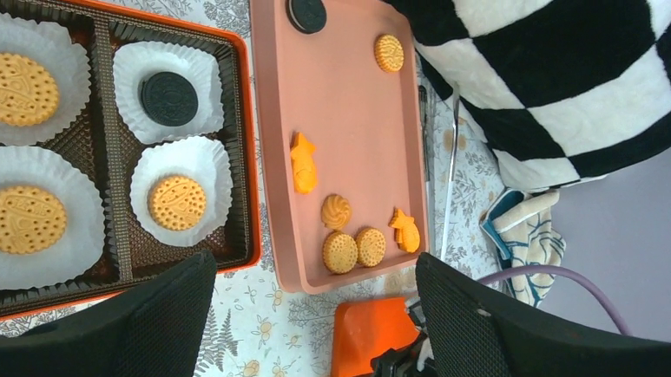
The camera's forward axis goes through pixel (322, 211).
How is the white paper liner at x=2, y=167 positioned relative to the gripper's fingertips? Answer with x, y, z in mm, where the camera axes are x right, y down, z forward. (-212, -48, 98)
